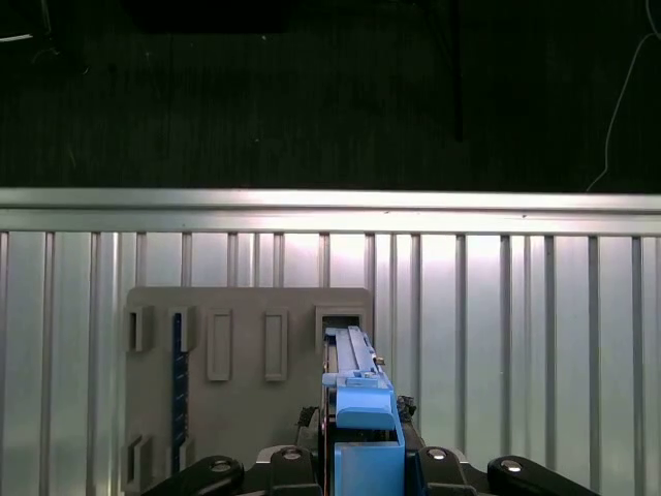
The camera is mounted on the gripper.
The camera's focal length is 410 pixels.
point 569,235 range from camera	14.2 in
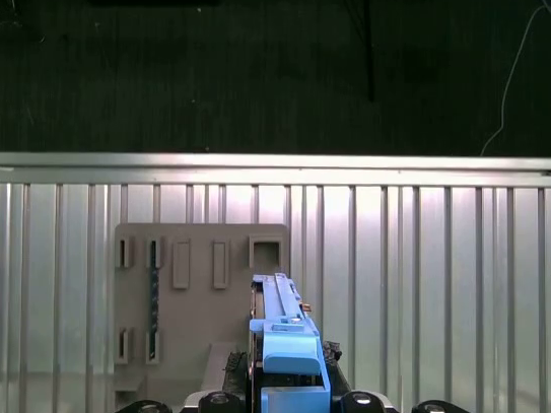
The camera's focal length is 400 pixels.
point 170,183 range from camera	19.0 in
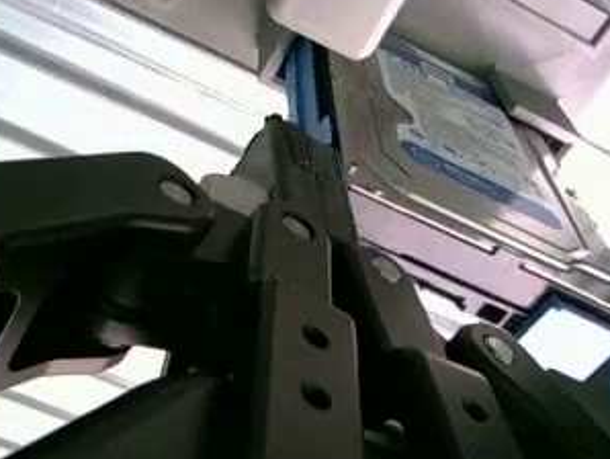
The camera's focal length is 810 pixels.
point 400,171 range from camera	8.9 in
